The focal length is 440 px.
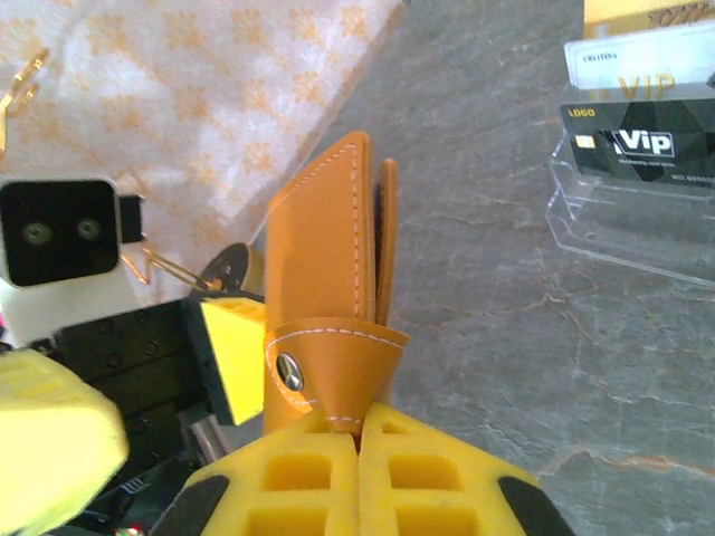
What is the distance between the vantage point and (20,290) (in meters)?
0.17

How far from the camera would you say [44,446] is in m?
0.11

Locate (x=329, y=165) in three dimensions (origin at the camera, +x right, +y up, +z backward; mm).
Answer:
(-8, 24, -107)

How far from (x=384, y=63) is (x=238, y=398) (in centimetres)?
57.8

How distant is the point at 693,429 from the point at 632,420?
0.02 metres

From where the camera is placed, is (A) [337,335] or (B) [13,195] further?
(B) [13,195]

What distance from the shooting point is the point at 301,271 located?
11.2cm

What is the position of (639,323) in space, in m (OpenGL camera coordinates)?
(0.153, -0.032, -0.239)

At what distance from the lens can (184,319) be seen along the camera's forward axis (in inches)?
8.07

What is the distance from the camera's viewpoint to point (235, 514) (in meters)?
0.06

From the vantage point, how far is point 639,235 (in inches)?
10.25

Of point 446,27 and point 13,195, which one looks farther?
point 446,27

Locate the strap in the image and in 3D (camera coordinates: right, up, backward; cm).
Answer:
[336, 381], at (-0.5, -2.3, -8.5)

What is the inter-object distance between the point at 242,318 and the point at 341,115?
526 mm

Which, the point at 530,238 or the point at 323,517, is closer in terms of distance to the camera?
the point at 323,517

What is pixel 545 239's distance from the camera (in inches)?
12.02

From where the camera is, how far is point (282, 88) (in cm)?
69.6

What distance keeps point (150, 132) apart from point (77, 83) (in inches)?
3.87
